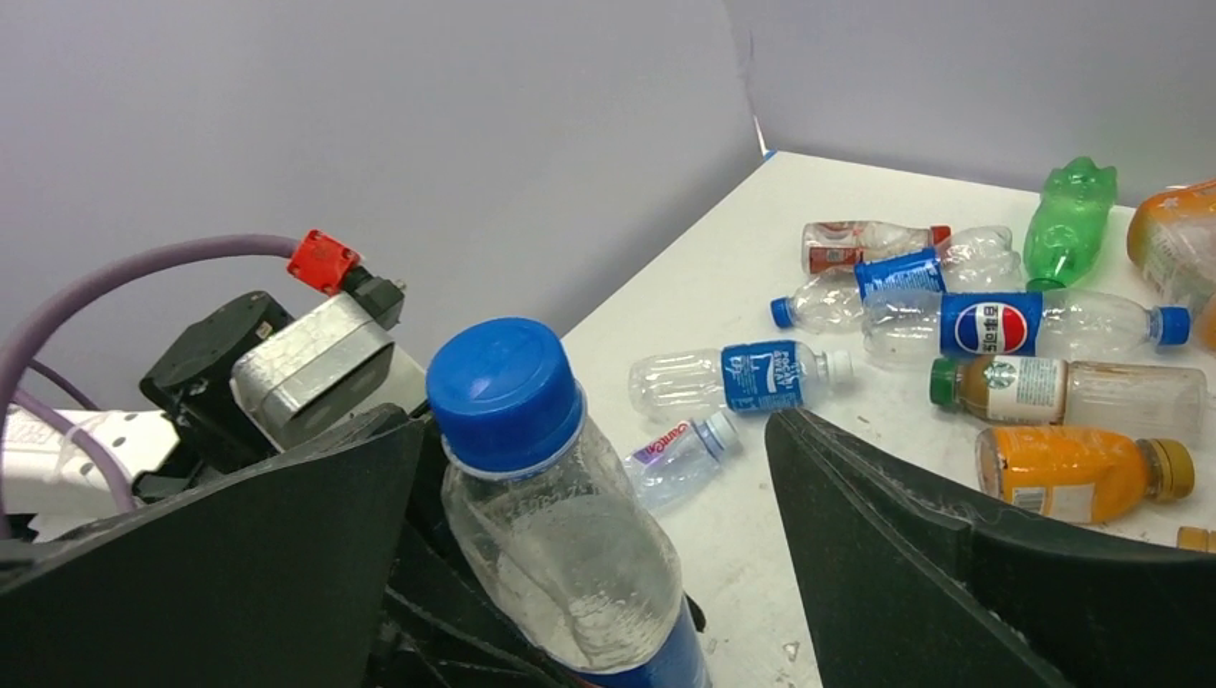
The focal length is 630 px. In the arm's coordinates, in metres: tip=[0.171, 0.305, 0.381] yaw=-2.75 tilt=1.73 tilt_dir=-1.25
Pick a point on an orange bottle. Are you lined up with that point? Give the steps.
Orange bottle: at (1066, 472)
Spot straight below the gripper: below the picture
Offset right in the picture ≈ 0.201 m
Offset up in the picture ≈ 0.156 m
Picture right, in the arm's axes = (cos(yaw), sin(yaw)) = (cos(-2.75), sin(-2.75)) = (-0.924, -0.382)
Picture up, in the arm's axes = (-sin(yaw), cos(yaw)) = (0.382, -0.924)
Move = offset right * picture right + offset up * picture up = 0.201 * (-0.924, -0.382) + 0.156 * (0.382, -0.924) = (-0.126, -0.221) m
Target = tip + move = (0.171, 0.305) + (-0.126, -0.221) = (0.045, 0.084) m
Distance to move = sqrt((-0.126)^2 + (-0.221)^2) = 0.254 m
Lined up (within 0.02 m)? 0.254 >= 0.02, so no
